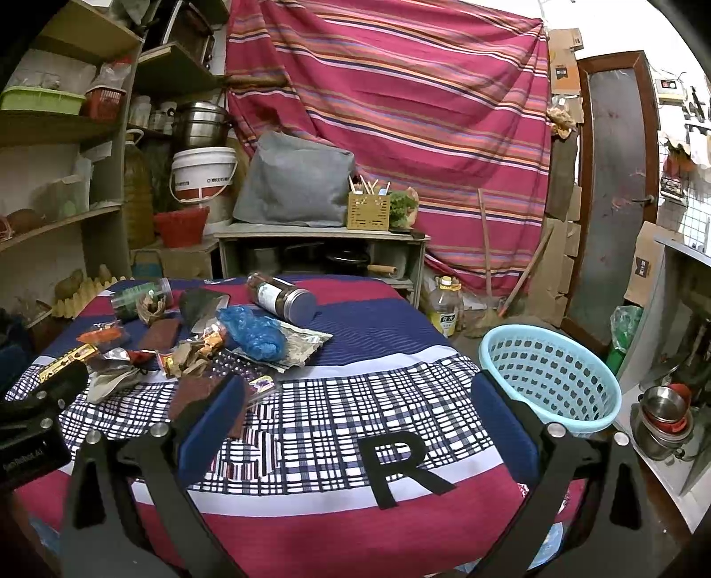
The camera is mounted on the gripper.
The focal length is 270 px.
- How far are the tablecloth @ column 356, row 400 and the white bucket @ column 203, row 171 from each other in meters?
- 1.065m
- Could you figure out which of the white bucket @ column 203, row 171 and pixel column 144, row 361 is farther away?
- The white bucket @ column 203, row 171
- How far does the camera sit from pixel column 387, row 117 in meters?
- 1.122m
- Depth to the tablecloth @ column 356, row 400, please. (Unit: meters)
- 0.274m
